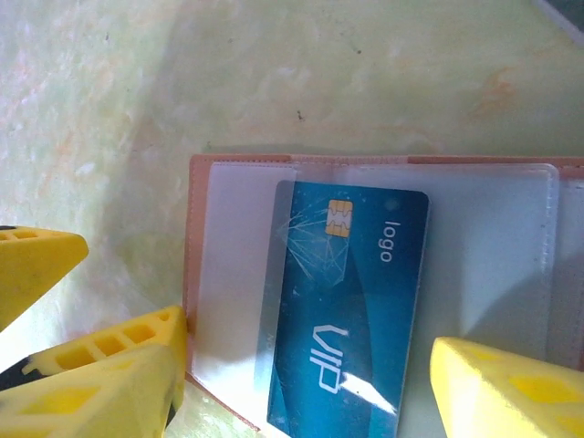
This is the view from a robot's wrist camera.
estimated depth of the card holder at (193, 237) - 6.6 inches
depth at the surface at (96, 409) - 2.5 inches
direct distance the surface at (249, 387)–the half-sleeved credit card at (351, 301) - 2.3 inches
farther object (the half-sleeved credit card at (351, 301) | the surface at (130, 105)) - The surface at (130, 105)
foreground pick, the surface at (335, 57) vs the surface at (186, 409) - The surface at (335, 57)
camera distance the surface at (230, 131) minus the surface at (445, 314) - 2.4 inches
